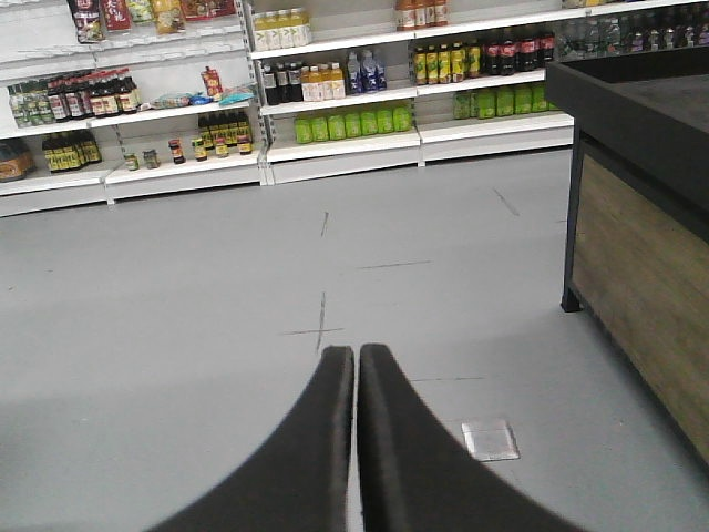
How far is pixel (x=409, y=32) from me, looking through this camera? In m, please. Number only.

3.03

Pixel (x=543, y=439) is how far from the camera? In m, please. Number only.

1.31

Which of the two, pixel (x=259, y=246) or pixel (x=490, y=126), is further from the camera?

pixel (x=490, y=126)

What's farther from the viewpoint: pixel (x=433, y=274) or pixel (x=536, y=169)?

pixel (x=536, y=169)

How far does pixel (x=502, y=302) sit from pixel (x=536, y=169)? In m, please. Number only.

1.35

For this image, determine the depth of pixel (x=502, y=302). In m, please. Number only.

1.84

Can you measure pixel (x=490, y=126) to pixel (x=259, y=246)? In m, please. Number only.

1.61

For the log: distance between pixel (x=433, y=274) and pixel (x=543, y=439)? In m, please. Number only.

0.85

